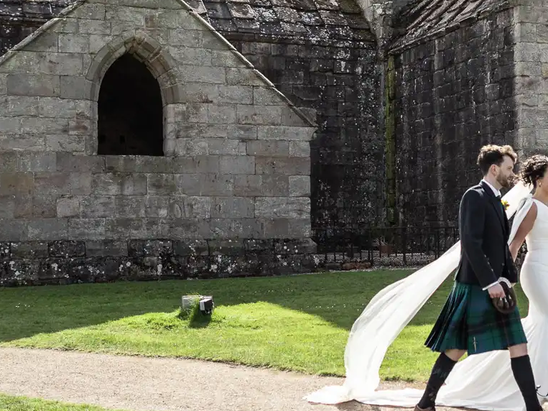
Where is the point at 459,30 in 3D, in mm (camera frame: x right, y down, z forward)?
(3315, -3141, 18143)

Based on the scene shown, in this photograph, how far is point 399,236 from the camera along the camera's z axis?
784 inches

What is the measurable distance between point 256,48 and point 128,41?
14.8 feet

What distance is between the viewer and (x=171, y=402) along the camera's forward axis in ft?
26.9

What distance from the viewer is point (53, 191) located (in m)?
16.3

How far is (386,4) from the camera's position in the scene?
21.8m

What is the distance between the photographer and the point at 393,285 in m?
8.78

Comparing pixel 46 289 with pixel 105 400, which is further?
pixel 46 289

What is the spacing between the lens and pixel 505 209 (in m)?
7.71

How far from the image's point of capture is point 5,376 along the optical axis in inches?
374

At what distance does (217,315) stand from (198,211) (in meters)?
4.53

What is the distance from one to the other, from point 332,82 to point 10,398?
13642 mm

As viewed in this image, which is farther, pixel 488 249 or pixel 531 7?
pixel 531 7

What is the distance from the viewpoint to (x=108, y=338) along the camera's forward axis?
11.3 meters

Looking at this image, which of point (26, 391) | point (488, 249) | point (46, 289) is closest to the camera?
point (488, 249)

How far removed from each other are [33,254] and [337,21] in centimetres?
866

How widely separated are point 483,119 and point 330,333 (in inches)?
287

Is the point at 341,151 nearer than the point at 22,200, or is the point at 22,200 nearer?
the point at 22,200

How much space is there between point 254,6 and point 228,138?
217 inches

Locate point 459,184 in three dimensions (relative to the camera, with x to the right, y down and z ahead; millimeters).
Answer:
(3227, -367, 17722)

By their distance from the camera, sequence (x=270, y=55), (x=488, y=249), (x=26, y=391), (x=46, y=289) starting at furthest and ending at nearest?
1. (x=270, y=55)
2. (x=46, y=289)
3. (x=26, y=391)
4. (x=488, y=249)

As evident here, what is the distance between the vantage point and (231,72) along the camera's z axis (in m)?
16.9

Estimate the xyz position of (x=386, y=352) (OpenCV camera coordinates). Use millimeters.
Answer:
(1012, 1319, 9263)
